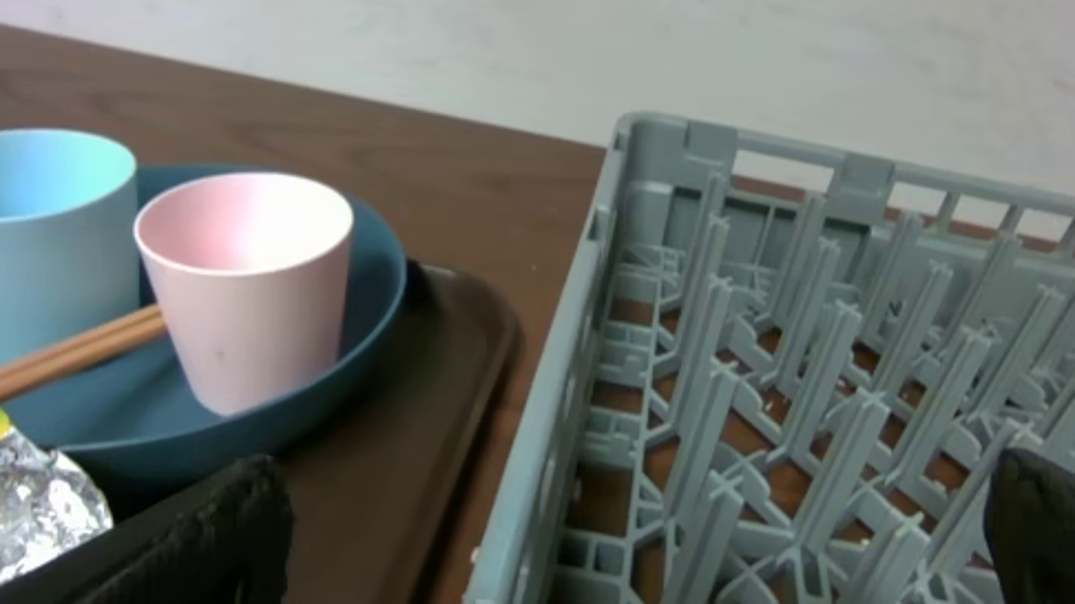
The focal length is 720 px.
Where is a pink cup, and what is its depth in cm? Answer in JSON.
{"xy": [242, 233], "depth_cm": 30.3}
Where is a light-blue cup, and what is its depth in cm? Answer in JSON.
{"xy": [32, 257], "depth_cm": 25.5}
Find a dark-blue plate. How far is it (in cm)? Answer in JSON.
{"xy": [124, 417], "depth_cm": 28.4}
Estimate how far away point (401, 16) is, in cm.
57.5
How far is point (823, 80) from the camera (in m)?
0.564
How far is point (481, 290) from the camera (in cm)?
40.0
